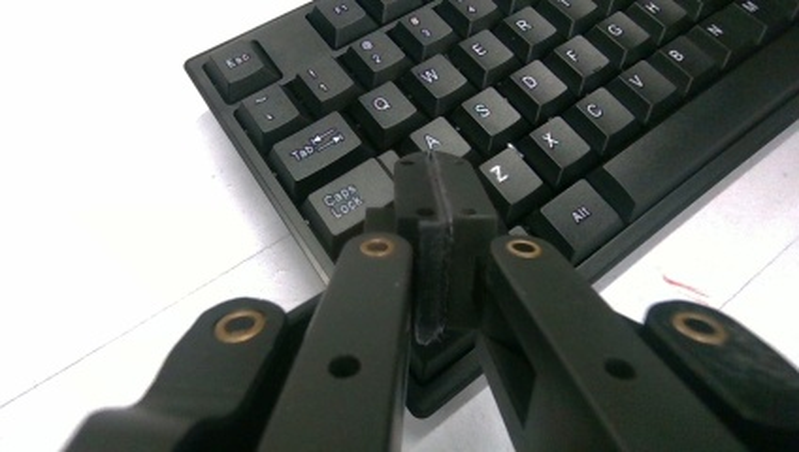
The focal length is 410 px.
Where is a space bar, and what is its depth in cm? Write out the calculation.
Location: (664, 157)
Opposite edges: (691, 102), (725, 147)
Size in pixels = √((725 - 691)² + (147 - 102)²) = 56 px
Physical size ≈ 1.7 cm
Distance = focal length · physical size / size in pixels = 410 · 1.7 / 56 = 12.4 cm
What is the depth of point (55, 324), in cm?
11.1
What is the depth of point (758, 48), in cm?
13.7
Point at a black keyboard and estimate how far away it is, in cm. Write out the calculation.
Location: (605, 100)
Opposite edges: (232, 140), (767, 140)
Size in pixels = 767 - 232 = 535 px
Physical size ≈ 16.2 cm
Distance = focal length · physical size / size in pixels = 410 · 16.2 / 535 = 12.4 cm
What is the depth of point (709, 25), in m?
0.135
